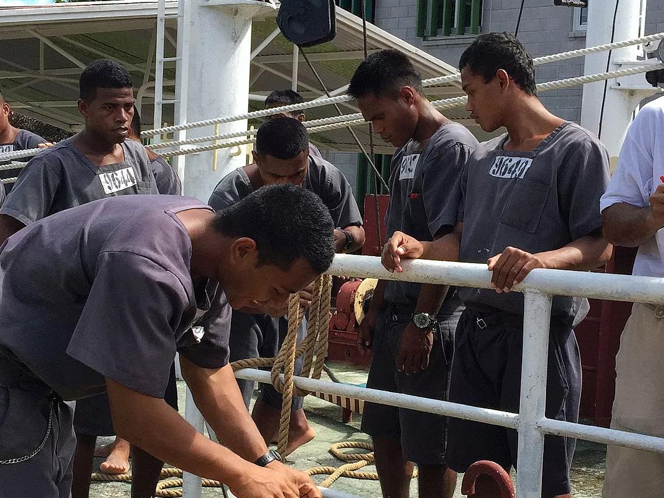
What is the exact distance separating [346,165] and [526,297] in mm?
14872

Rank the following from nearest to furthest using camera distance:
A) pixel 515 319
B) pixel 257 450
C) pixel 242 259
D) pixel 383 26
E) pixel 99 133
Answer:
pixel 242 259, pixel 257 450, pixel 515 319, pixel 99 133, pixel 383 26

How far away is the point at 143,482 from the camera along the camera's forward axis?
3906mm

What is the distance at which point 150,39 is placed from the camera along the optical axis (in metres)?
10.5

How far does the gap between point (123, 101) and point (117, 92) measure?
0.05m

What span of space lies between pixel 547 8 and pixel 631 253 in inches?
408

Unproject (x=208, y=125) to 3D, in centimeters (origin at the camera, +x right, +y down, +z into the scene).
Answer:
(-62, -62, 523)

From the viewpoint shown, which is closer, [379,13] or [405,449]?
[405,449]

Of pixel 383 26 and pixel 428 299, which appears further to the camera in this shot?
pixel 383 26

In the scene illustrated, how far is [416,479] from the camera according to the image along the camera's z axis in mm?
4986

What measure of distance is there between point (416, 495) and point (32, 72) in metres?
9.05

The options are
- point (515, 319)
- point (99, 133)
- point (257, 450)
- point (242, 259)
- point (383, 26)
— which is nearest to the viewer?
point (242, 259)

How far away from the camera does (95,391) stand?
248cm

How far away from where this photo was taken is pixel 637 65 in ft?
15.3

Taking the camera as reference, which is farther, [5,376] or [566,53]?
[566,53]

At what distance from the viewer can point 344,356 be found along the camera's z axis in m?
7.78

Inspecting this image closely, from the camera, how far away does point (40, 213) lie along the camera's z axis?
383 cm

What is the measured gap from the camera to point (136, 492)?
3918 mm

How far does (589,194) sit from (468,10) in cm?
1327

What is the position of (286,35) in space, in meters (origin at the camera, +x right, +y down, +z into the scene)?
(-0.21, -0.98, 4.78)

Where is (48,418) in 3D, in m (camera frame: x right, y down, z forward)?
(-0.69, 0.41, 2.53)

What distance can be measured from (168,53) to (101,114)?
290 inches

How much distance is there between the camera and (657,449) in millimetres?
2249
